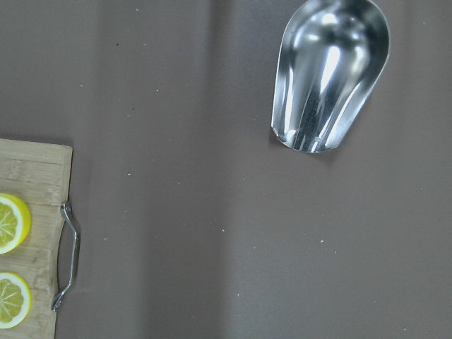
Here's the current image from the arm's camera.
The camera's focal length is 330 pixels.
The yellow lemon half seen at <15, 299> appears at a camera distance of 34.2 cm.
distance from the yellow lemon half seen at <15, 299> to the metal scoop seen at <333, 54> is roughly 40.8 cm
